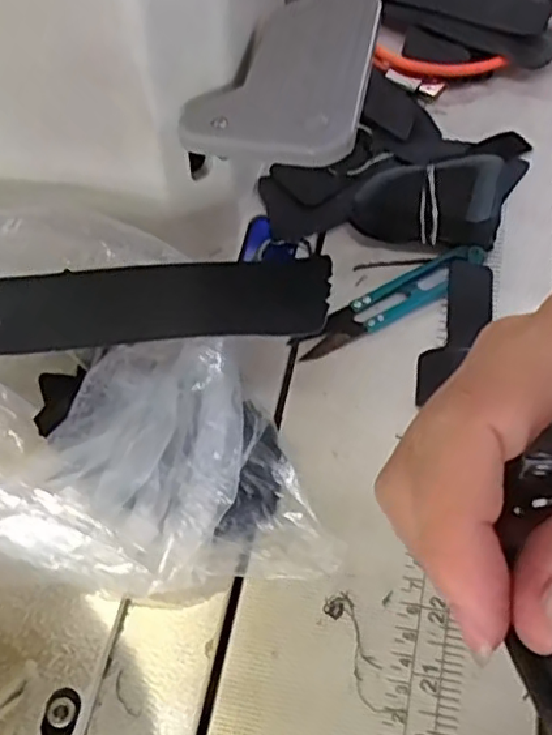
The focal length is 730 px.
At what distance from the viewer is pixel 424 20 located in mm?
466

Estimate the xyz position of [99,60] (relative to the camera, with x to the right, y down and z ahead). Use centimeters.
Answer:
(-6.6, -11.4, 28.7)

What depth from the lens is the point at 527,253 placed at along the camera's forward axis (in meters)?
0.375

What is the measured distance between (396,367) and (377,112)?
0.171m

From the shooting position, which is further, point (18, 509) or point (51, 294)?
point (51, 294)

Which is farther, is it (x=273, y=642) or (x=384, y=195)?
(x=384, y=195)

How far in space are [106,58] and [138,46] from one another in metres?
0.013

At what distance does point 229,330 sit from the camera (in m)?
0.297

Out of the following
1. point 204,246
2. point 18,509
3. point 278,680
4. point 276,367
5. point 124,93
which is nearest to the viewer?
point 18,509

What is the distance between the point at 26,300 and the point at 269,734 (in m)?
0.202

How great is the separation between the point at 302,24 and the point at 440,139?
0.407 ft

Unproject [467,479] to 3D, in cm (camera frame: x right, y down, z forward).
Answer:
(3.5, 2.0, 12.9)

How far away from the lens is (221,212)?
1.222ft

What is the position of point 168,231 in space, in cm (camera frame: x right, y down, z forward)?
(-5.1, -6.4, 35.5)

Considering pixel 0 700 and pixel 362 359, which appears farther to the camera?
pixel 362 359

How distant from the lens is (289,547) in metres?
0.291

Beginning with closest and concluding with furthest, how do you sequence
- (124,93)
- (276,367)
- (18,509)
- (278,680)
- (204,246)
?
(18,509)
(278,680)
(124,93)
(276,367)
(204,246)

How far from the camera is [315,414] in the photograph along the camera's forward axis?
13.05 inches

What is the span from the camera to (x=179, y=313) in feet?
1.004

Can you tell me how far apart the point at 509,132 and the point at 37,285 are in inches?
10.59

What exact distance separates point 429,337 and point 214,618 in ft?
0.534

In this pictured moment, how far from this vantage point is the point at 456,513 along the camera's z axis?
0.418ft

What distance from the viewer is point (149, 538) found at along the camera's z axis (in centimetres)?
26.3
